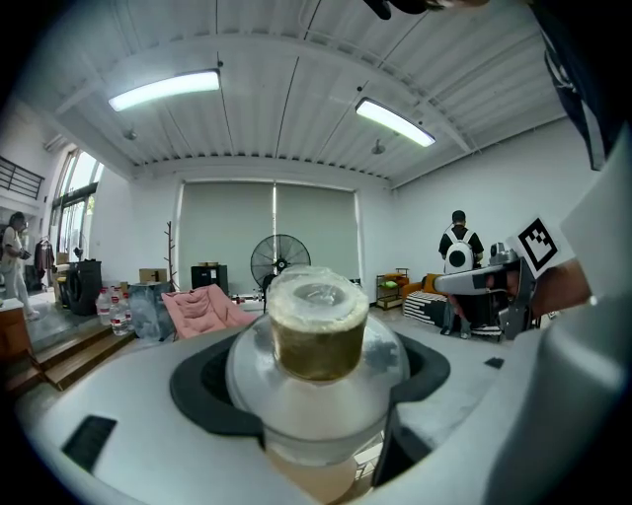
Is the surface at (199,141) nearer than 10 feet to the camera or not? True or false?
true
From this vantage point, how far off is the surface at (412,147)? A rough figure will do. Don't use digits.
seven feet
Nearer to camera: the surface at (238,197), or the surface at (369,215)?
the surface at (238,197)
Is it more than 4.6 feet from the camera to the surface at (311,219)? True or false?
true
